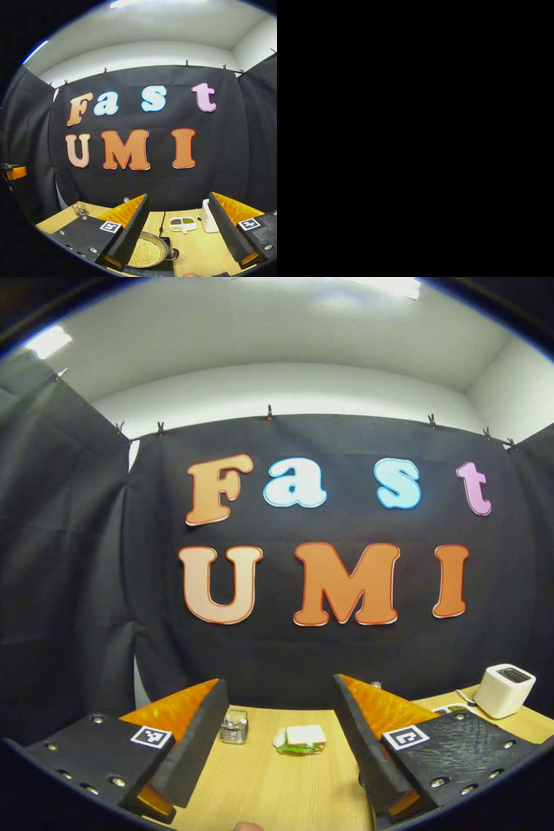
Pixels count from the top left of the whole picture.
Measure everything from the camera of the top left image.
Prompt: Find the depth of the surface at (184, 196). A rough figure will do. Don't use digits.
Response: seventy-seven centimetres

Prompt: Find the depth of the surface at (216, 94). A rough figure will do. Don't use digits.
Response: seventy-nine centimetres

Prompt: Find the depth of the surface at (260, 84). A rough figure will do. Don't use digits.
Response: fifty centimetres

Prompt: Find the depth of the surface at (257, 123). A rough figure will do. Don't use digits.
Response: fifty-eight centimetres

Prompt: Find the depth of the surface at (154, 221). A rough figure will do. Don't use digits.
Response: sixty-two centimetres

